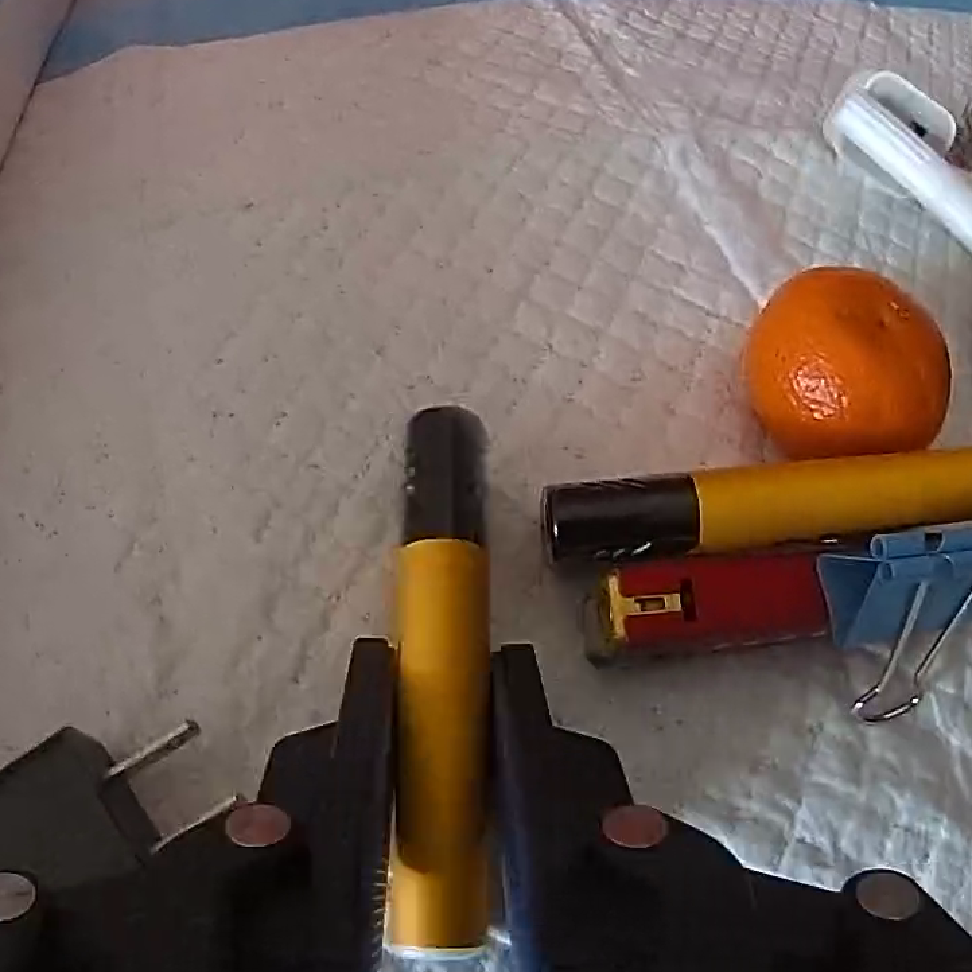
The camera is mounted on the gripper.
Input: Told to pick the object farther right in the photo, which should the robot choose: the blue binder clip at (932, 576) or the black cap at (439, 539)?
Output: the blue binder clip
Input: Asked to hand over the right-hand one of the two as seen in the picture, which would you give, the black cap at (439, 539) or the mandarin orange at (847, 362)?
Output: the mandarin orange
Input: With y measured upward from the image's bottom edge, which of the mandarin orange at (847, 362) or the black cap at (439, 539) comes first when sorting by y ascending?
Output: the black cap
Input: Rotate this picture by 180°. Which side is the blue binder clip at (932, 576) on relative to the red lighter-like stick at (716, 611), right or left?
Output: left
